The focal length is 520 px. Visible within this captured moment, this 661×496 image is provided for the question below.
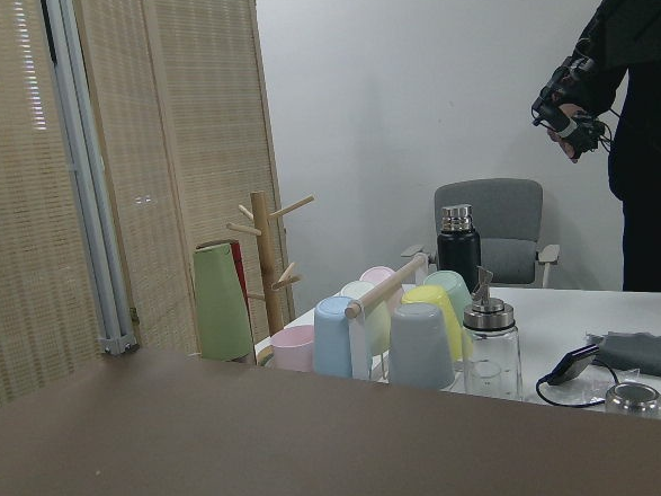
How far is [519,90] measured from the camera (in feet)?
7.171

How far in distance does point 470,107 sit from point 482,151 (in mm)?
199

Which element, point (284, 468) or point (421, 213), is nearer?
point (284, 468)

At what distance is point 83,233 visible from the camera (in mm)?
663

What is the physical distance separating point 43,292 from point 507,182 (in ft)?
5.626

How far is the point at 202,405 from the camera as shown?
54.0 centimetres

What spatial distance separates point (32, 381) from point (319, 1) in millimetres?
2076

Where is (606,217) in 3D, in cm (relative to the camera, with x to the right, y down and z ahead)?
(112.6, -12.7, 213.9)

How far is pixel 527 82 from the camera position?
7.105 ft

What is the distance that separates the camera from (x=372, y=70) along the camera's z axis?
2.451 m

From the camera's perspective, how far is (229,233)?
177.6 cm

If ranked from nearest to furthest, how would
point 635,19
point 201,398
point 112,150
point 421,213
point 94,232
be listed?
point 201,398 → point 94,232 → point 635,19 → point 112,150 → point 421,213

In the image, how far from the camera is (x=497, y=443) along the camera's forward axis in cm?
41.9

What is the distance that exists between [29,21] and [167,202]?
58.3 cm

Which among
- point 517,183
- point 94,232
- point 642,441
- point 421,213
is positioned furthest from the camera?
point 421,213

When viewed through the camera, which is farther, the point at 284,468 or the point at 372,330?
the point at 372,330

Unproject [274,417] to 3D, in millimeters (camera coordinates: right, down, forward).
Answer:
(-53, 161, 498)

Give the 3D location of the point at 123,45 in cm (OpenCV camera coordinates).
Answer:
(-53.7, -52.4, 135.4)

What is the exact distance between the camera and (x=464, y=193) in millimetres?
2231

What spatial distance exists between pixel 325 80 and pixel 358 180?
0.514m

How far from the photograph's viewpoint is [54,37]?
61.6cm

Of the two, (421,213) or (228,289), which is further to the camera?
(421,213)

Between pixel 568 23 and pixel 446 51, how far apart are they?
1.597 ft
